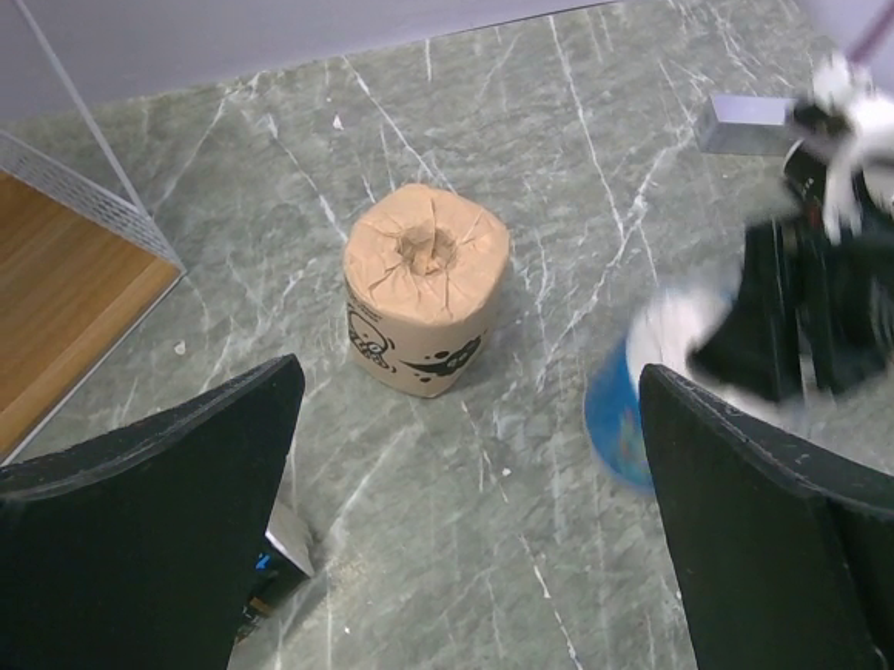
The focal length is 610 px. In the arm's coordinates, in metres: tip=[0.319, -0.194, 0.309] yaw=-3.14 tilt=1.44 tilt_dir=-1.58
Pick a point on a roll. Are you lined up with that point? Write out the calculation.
Roll: at (426, 254)
Going straight down, the gripper lands at: (425, 561)
Gap right in the image: about -0.016 m
Gap up in the image: about 0.165 m
Image right, in the arm's axes = (cos(yaw), sin(yaw)) = (cos(-3.14), sin(-3.14)) = (-1.000, -0.002)
Image up, in the arm's axes = (-sin(yaw), cos(yaw)) = (0.002, -1.000)
Move = gap right * image right + gap up * image up = -0.016 * (-1.000, -0.002) + 0.165 * (0.002, -1.000) = (0.016, -0.165) m
Target = tip + move = (0.319, -0.194) + (0.016, -0.165) = (0.335, -0.359) m
Length of the move = sqrt(0.016^2 + (-0.165)^2) = 0.166 m
Lined up (within 0.02 m)? 0.166 >= 0.02, so no
